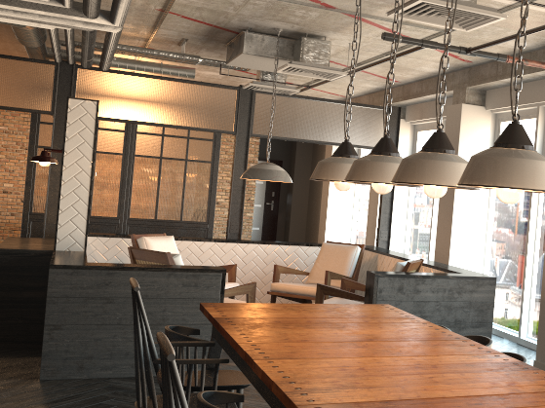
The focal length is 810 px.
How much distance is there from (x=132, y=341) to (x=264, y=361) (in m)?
3.38

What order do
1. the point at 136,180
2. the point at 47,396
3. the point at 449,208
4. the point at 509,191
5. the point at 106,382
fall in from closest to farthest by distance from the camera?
the point at 509,191
the point at 47,396
the point at 106,382
the point at 449,208
the point at 136,180

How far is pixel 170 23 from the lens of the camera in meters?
9.25

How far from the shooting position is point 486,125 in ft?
31.4

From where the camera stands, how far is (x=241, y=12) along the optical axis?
8098 mm

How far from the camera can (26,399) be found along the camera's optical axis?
6.08 m

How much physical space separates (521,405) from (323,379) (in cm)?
78

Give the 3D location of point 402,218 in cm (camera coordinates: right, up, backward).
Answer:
(189, -22, -1235)

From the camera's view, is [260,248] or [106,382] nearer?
[106,382]

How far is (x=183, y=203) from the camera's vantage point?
12.0 m

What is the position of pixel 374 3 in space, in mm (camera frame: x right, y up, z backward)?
(823, 1680, -6907)

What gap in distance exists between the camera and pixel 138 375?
13.2 ft

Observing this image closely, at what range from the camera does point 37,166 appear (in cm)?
1169

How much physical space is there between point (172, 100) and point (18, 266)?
3.73 metres

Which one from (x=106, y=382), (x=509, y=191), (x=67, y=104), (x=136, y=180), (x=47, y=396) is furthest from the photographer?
(x=136, y=180)

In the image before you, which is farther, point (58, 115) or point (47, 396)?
point (58, 115)

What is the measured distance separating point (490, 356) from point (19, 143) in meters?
12.6

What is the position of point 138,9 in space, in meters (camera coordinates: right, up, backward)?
(-1.19, 1.87, -8.68)

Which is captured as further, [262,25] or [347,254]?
[347,254]

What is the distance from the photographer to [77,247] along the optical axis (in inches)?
307

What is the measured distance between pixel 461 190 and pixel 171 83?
3.81 metres

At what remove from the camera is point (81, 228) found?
779cm

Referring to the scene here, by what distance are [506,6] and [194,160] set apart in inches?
253
